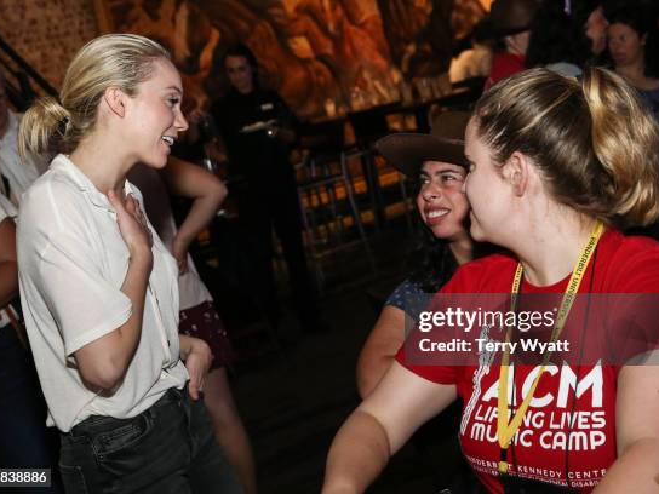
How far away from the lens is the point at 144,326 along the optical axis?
1820 millimetres

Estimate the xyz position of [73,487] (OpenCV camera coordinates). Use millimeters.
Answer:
(-518, 486, 1808)

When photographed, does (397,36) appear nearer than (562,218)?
No

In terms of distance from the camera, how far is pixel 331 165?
10157 millimetres

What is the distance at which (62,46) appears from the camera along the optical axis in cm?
870

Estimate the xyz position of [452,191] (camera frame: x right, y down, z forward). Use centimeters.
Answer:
(32, -15, 235)

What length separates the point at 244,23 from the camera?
1017 cm

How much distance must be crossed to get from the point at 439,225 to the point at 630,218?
31.6 inches

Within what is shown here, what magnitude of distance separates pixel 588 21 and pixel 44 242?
336 cm

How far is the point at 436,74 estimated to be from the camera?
11.9 m

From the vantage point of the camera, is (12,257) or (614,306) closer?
(614,306)

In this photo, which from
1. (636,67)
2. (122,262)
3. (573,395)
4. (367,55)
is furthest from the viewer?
(367,55)

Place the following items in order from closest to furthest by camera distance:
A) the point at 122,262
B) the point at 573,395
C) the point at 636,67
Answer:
the point at 573,395 < the point at 122,262 < the point at 636,67

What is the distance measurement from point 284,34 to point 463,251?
855 centimetres

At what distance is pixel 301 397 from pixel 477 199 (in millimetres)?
3199

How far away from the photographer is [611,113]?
1536 millimetres

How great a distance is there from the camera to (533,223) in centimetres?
159

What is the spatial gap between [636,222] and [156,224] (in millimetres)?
1772

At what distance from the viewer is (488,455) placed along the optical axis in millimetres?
1571

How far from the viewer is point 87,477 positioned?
5.83 ft

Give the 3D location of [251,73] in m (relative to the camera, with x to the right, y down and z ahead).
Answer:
(-0.49, -1.10, 5.65)

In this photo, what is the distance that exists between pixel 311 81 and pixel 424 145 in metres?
8.68

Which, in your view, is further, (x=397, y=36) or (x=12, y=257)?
(x=397, y=36)
